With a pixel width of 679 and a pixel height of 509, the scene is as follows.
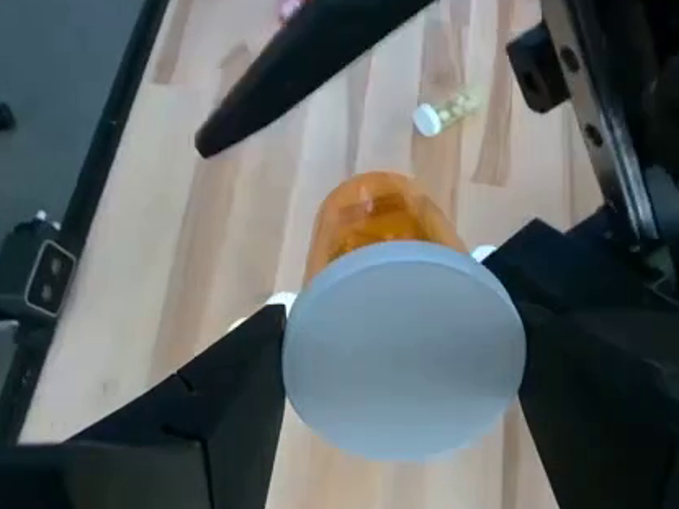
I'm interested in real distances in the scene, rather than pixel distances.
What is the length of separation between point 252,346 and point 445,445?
0.141 feet

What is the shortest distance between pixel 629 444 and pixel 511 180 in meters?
0.40

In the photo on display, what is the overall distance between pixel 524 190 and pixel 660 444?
403 millimetres

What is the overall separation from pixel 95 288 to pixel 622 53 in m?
0.37

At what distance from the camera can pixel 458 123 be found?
1.494ft

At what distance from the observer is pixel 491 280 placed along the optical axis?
91 mm

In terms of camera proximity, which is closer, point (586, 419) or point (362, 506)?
point (586, 419)

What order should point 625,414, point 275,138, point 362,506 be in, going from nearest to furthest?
point 625,414, point 362,506, point 275,138

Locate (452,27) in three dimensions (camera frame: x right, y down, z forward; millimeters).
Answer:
(106, -214, 491)

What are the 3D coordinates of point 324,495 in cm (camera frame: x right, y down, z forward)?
(-0.9, 15.7, 35.2)

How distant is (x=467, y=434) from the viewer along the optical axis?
0.10 m

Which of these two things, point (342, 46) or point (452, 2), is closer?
point (342, 46)

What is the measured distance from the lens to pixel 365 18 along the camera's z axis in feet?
0.30

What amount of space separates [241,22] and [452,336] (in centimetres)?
45.1

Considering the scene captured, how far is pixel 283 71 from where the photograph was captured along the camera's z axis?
3.78 inches

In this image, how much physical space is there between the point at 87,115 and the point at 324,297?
4.651ft

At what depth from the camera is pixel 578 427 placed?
7.9 cm

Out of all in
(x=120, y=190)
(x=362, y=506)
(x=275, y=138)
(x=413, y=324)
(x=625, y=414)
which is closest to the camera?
(x=625, y=414)

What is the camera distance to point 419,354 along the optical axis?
0.09 m

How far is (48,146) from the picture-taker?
1283 mm

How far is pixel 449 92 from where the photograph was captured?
466mm

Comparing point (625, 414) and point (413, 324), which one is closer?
point (625, 414)

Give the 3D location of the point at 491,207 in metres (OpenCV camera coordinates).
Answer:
(0.125, -0.039, 0.431)
